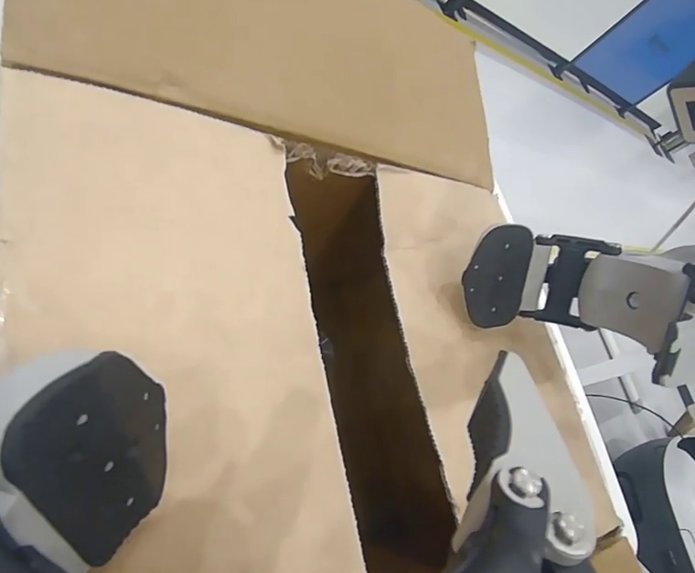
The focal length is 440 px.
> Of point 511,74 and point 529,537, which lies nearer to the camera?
point 529,537
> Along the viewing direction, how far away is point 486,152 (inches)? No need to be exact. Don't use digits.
fourteen inches
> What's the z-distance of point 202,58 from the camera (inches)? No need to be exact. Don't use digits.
eight inches
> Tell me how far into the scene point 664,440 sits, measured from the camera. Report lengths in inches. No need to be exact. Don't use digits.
sixty-six inches
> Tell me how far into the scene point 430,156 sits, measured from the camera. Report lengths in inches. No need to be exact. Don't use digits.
twelve inches
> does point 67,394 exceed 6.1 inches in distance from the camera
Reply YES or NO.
NO
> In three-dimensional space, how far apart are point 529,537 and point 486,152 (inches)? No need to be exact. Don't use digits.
twelve inches
